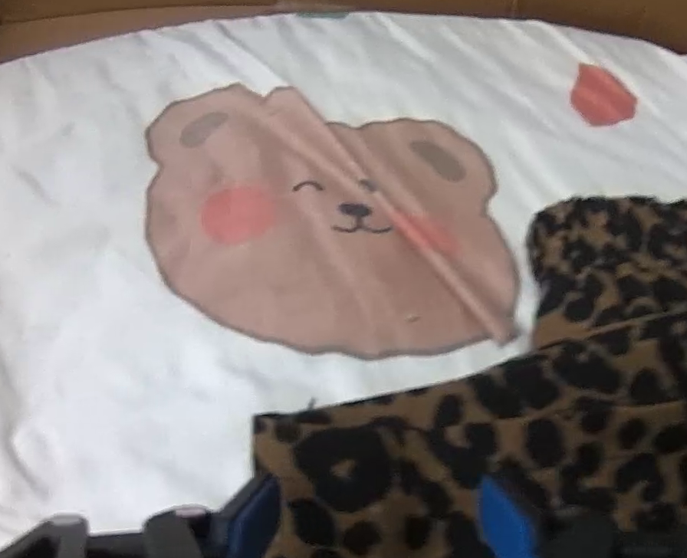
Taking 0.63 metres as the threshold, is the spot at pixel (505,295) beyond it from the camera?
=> no
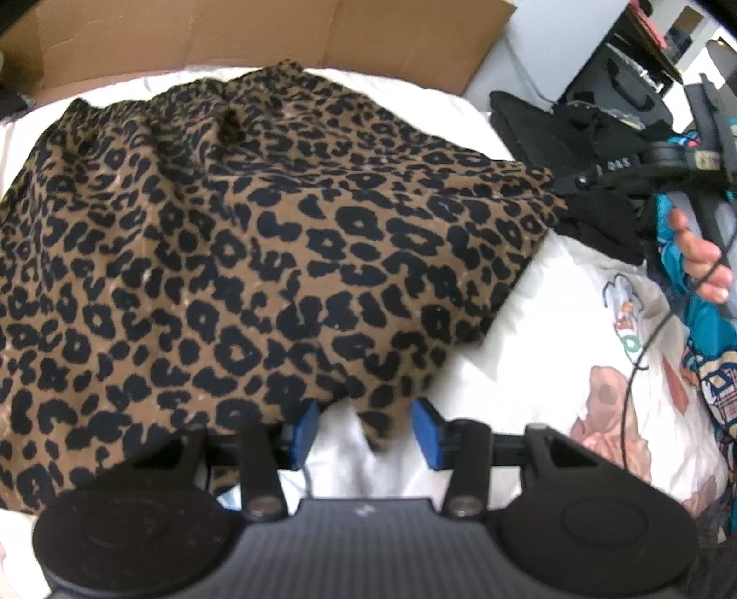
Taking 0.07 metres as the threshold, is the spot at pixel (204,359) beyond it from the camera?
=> yes
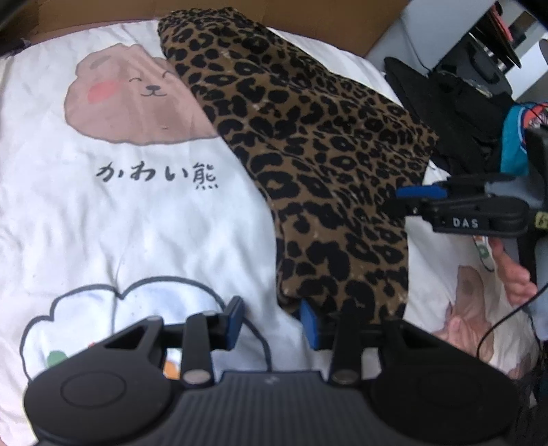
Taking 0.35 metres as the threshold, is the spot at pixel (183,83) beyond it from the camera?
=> no
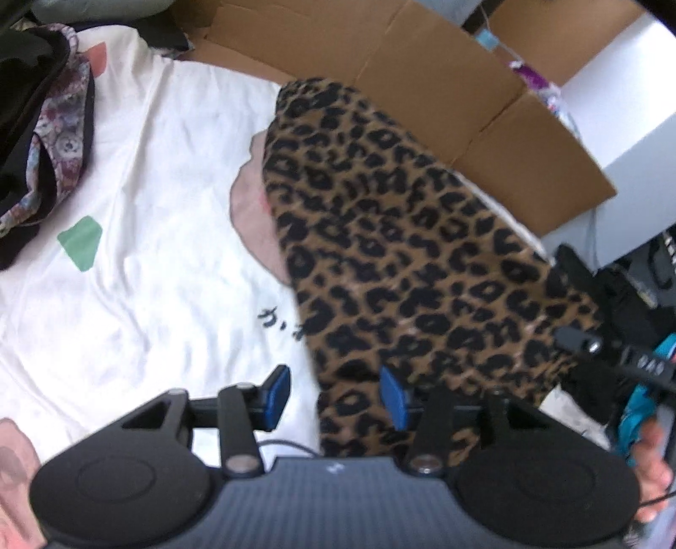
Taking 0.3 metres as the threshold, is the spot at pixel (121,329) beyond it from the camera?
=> no
